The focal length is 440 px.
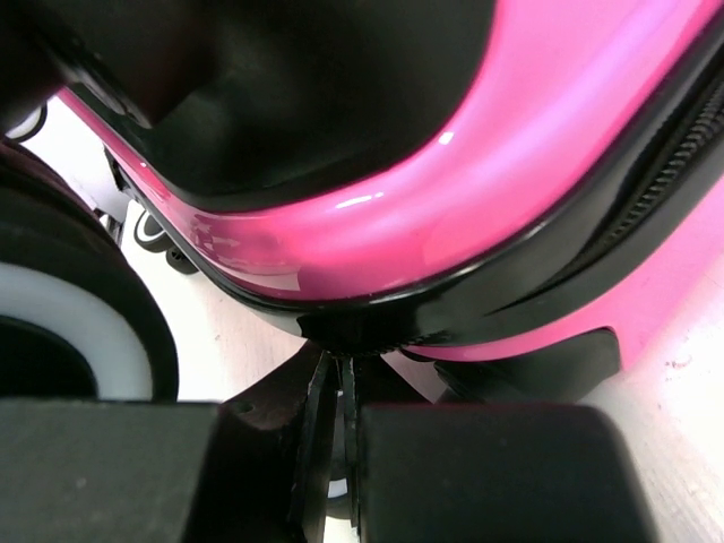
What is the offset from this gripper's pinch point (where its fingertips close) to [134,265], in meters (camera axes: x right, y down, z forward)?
(-0.226, -0.030, 0.299)

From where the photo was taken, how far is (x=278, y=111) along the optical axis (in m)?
0.073

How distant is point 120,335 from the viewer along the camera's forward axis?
8.4 cm

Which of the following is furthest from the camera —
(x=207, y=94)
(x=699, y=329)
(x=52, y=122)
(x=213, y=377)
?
(x=52, y=122)

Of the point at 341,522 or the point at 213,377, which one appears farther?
the point at 213,377

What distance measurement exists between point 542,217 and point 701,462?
0.388 feet

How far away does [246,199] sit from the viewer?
0.082 metres

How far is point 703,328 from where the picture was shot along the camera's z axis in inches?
6.38

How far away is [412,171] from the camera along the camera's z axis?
0.080m

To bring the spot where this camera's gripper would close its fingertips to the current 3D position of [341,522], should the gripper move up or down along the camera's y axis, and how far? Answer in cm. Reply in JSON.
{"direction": "down", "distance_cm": 2.4}

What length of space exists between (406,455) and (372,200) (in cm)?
5.5

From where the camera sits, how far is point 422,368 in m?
0.213

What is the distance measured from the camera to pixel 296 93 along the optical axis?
72 millimetres

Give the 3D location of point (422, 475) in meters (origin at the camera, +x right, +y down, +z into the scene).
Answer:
(0.004, 0.014, 0.031)

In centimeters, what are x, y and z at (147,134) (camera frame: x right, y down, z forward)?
(-3.8, -2.6, 7.9)

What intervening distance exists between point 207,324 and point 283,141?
0.278 metres

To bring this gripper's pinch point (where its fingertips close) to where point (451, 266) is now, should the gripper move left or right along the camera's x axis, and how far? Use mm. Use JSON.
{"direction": "right", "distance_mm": 25}

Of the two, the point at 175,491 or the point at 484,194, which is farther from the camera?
the point at 484,194

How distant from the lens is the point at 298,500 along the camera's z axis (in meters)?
0.061

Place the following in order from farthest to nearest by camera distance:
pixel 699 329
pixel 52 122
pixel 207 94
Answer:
pixel 52 122
pixel 699 329
pixel 207 94

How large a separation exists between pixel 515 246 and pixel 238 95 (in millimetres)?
58

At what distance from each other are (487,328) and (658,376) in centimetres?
9.5

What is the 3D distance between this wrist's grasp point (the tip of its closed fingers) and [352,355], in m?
0.044

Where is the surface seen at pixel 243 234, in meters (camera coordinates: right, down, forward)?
(-0.023, -0.009, 0.086)

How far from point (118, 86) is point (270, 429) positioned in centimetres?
5.4

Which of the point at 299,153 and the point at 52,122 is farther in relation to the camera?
the point at 52,122

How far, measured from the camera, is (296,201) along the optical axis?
8.0 centimetres
